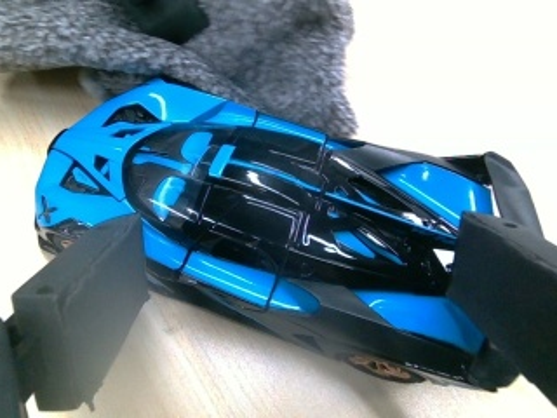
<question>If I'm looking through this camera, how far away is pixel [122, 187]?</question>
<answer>approx. 0.110 meters</answer>
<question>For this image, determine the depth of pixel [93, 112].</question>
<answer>approx. 0.131 meters</answer>
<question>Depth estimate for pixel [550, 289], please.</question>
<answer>approx. 0.062 meters</answer>
